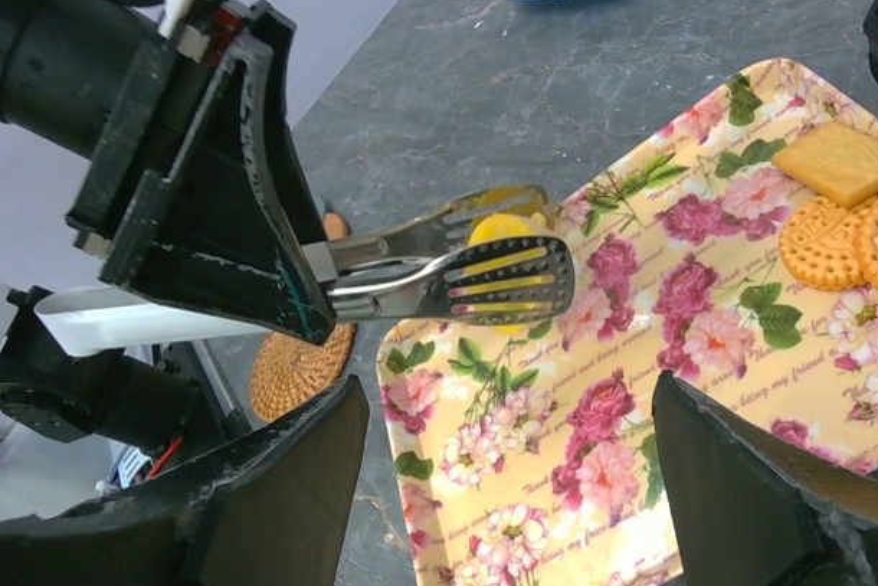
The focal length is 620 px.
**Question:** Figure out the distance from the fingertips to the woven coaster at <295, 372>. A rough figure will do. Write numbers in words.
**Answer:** three hundred forty-seven millimetres

